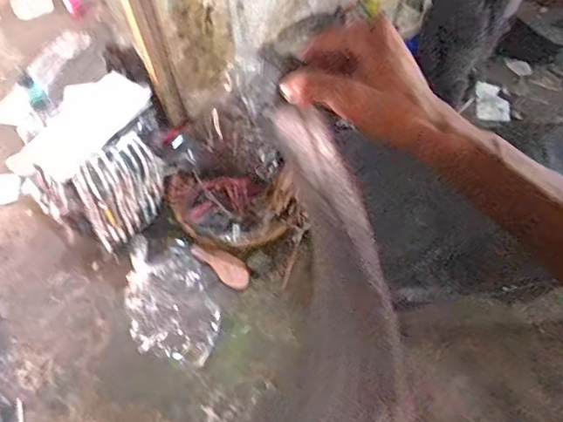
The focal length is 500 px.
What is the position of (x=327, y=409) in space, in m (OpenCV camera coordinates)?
(0.134, 0.575, 1.455)

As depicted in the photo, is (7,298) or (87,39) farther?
(87,39)

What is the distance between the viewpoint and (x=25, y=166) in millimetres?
1682

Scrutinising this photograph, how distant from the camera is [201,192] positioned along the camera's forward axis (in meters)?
1.711

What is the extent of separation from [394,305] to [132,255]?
85.5cm

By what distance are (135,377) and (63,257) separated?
1.694 ft

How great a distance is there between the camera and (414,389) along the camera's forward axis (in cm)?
145.7

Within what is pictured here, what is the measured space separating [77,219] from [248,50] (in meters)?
0.813

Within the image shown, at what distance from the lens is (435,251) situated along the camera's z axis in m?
1.464

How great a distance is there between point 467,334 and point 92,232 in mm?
1243

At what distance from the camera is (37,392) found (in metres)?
1.473

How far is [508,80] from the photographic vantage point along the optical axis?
1.961 metres

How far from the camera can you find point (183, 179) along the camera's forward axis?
176.1 centimetres

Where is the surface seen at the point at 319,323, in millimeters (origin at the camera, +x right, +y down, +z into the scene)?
(117, 343, 1527)

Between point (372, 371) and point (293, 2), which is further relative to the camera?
point (293, 2)

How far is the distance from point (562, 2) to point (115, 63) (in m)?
1.812

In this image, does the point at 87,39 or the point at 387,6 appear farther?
the point at 87,39

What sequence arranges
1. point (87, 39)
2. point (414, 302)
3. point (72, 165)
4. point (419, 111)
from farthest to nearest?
point (87, 39) → point (72, 165) → point (414, 302) → point (419, 111)

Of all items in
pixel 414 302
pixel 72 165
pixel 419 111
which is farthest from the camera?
pixel 72 165

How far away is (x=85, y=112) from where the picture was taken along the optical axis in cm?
169.6

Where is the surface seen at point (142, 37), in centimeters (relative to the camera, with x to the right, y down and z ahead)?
(-42.8, -53.7, 155.1)

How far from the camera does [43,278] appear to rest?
1.687 m

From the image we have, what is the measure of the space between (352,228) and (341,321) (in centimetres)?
28.5
